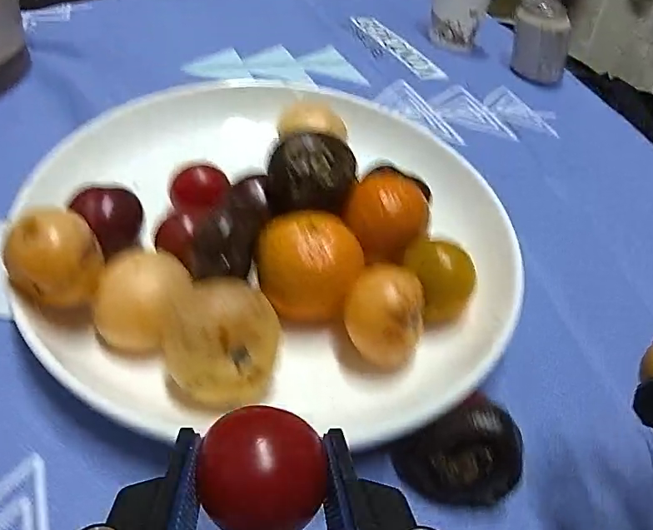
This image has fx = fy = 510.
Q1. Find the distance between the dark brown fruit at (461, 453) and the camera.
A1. ~0.170 metres.

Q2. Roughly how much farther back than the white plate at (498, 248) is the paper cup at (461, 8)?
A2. ~0.258 metres.

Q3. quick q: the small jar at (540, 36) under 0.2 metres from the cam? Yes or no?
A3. No.

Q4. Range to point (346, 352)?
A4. ~0.224 metres.

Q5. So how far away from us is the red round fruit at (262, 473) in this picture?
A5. ~0.096 metres.

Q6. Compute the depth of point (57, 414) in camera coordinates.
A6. ~0.186 metres.

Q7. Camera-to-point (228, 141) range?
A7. ~0.322 metres.

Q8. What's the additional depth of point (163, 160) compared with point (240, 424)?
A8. ~0.197 metres.

